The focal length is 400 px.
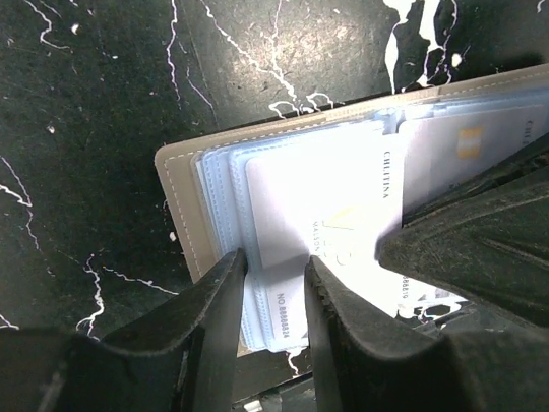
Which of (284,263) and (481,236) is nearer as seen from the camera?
(481,236)

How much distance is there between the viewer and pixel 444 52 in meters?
0.139

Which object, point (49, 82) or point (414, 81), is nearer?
point (49, 82)

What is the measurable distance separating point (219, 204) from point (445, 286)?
86 mm

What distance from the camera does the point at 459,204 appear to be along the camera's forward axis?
0.130 m

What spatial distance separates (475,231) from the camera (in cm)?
12.8

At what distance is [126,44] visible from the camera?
0.360 ft

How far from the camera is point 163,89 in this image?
11.8 centimetres

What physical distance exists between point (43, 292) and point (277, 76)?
111mm

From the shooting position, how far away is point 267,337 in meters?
0.169

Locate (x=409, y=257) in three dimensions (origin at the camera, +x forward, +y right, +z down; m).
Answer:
(0.143, 0.049, 0.019)

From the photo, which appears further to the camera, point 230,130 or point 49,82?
point 230,130

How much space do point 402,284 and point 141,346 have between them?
5.06 inches

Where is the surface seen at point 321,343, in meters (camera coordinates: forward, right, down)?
(0.088, 0.011, 0.031)

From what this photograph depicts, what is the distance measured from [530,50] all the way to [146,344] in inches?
6.52

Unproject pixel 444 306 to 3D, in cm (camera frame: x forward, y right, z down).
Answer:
(21.9, 9.5, 5.6)

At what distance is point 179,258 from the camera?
0.497 ft

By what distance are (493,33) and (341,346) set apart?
13.0 cm

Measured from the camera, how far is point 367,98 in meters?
0.139

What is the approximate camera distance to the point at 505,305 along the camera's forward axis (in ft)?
0.430

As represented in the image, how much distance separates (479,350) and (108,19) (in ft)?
0.372
